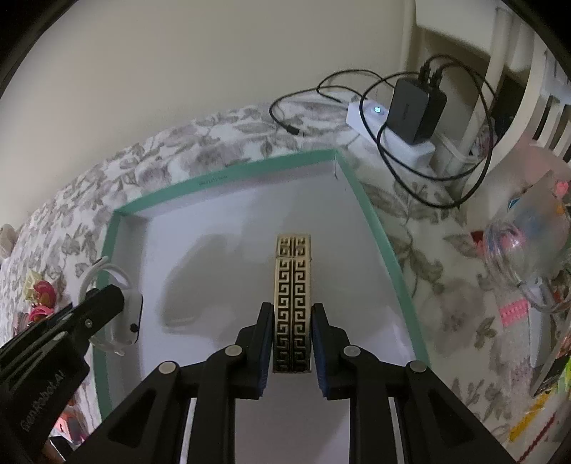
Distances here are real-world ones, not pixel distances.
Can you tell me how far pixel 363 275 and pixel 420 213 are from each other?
0.091m

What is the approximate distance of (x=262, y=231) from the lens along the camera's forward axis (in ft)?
0.577

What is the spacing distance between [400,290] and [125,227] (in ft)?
0.829

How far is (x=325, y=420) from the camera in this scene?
0.109 metres

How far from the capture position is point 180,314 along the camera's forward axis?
149mm

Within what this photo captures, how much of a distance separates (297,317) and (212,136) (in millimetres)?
266

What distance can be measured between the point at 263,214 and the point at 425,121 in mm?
183

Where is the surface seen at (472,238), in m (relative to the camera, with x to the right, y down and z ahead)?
(0.182, -0.013, 0.162)

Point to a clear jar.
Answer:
(528, 246)

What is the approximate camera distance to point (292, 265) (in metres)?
0.120

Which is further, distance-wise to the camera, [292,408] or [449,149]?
[449,149]

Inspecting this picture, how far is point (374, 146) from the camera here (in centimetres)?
22.4

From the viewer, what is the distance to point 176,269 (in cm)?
16.6

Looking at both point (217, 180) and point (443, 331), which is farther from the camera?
point (217, 180)

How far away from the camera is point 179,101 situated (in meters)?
0.282

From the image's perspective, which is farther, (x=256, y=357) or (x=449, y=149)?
(x=449, y=149)

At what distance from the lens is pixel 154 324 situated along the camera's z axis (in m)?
0.146

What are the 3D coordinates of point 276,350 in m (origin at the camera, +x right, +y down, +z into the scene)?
(-0.007, 0.052, 0.107)
